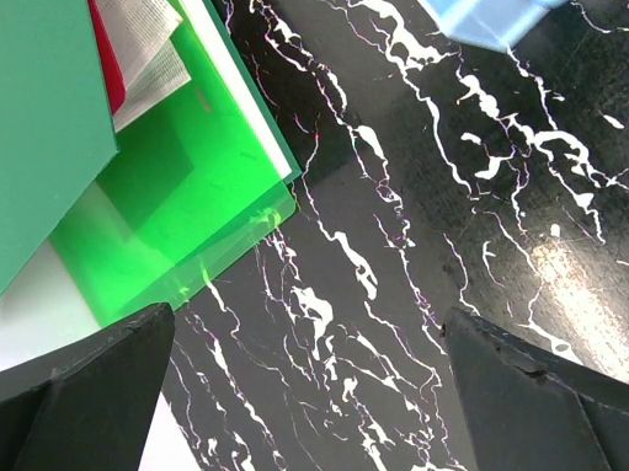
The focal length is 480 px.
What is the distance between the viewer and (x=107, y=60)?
0.877 ft

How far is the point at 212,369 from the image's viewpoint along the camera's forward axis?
0.441 meters

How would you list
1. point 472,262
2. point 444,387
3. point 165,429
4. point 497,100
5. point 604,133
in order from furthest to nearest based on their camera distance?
1. point 165,429
2. point 444,387
3. point 472,262
4. point 497,100
5. point 604,133

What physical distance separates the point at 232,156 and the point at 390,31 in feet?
0.495

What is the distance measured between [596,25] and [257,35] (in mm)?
215

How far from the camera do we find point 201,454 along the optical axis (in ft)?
1.556

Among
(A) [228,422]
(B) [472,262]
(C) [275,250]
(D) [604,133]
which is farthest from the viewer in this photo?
(A) [228,422]

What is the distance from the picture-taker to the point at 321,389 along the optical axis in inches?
14.49

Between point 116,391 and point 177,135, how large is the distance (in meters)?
0.326

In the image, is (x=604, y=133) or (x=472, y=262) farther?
(x=472, y=262)

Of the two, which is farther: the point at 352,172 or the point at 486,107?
the point at 352,172

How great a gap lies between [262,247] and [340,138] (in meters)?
0.110

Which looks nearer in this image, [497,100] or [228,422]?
[497,100]

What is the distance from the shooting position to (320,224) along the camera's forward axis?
0.343m

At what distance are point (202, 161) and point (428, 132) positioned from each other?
0.191 meters

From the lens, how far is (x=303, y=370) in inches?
14.80

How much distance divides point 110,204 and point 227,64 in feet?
0.670

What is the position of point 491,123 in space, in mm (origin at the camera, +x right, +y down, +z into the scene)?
(98, -62, 266)

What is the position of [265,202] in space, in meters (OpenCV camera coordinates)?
(-0.037, -0.025, 0.366)

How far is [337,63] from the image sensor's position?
1.032ft

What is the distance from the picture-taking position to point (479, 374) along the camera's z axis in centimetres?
11.7

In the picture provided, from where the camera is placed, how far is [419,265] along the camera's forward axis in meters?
0.304

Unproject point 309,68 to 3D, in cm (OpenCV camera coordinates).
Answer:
(-0.3, -11.3, 32.8)
